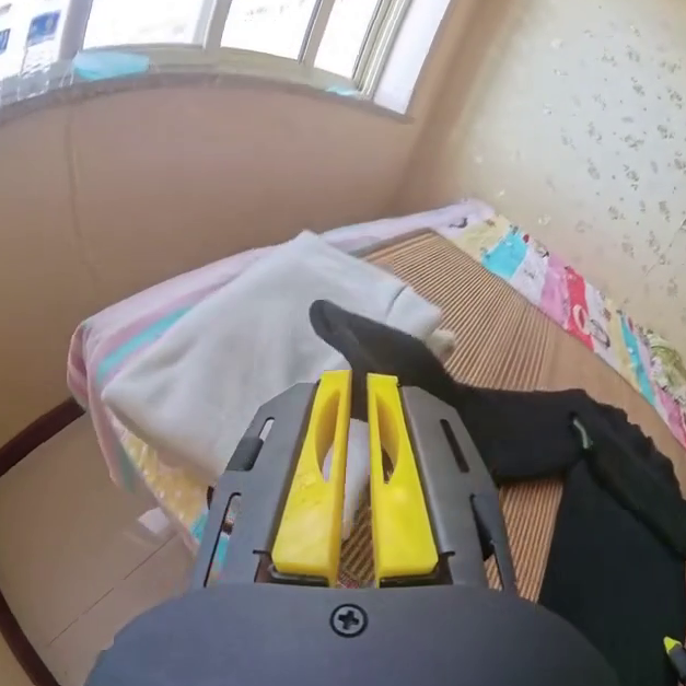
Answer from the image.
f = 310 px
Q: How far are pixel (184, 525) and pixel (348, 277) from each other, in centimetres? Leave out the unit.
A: 38.4
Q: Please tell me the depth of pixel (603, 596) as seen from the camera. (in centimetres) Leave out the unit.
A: 26.8
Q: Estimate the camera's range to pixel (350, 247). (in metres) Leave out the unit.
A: 0.754
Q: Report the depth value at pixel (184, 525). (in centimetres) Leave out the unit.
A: 28.1
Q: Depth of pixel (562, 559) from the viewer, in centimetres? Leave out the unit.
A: 30.8
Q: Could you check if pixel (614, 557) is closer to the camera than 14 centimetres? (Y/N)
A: N
